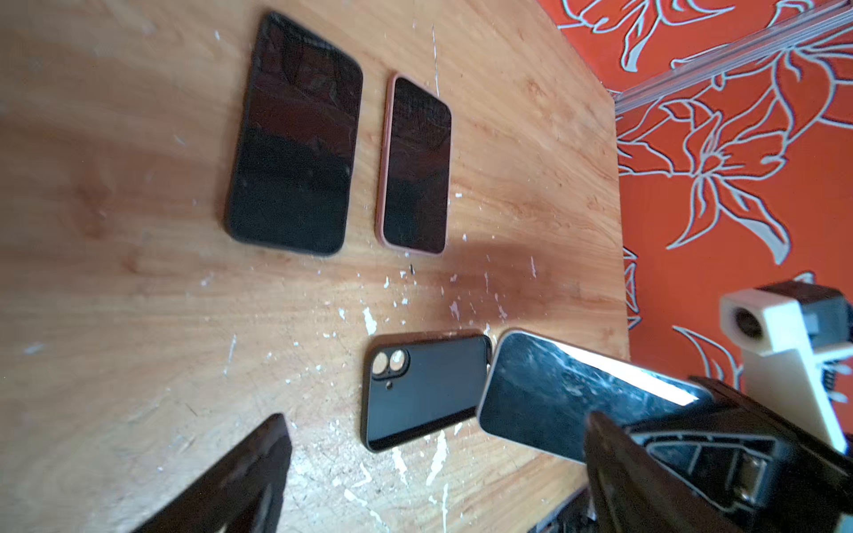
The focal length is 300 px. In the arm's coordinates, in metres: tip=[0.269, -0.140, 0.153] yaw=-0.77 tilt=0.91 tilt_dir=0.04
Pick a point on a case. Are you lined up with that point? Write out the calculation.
Case: at (425, 392)
Spot straight below the gripper: (288, 364)
Gap right in the image ≈ 0.116 m
Gap up in the image ≈ -0.038 m
Image right, in the arm's axes = (cos(yaw), sin(yaw)) = (cos(-0.77), sin(-0.77)) = (0.718, -0.696)
Image up, in the arm's axes = (-sin(yaw), cos(yaw)) = (0.696, 0.718)
Move = gap right × image right + gap up × image up = 0.116 × (0.718, -0.696) + (-0.038) × (0.696, 0.718) = (0.057, -0.108) m
New position = tip + move = (0.269, -0.140) + (0.057, -0.108) = (0.326, -0.248) m
Distance to move = √(0.057² + (-0.108)²) = 0.122 m
Lined up (within 0.02 m)? 0.122 ≥ 0.02, so no
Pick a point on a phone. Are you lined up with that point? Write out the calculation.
Phone: at (568, 392)
Spot straight below the gripper: (288, 364)
Gap right in the image ≈ 0.138 m
Gap up in the image ≈ -0.019 m
Image right, in the arm's axes = (cos(yaw), sin(yaw)) = (cos(-0.77), sin(-0.77)) = (0.718, -0.696)
Image up, in the arm's axes = (-sin(yaw), cos(yaw)) = (0.696, 0.718)
Move = gap right × image right + gap up × image up = 0.138 × (0.718, -0.696) + (-0.019) × (0.696, 0.718) = (0.086, -0.110) m
New position = tip + move = (0.269, -0.140) + (0.086, -0.110) = (0.355, -0.250) m
Distance to move = √(0.086² + (-0.110)²) = 0.140 m
Lined up (within 0.02 m)? 0.140 ≥ 0.02, so no
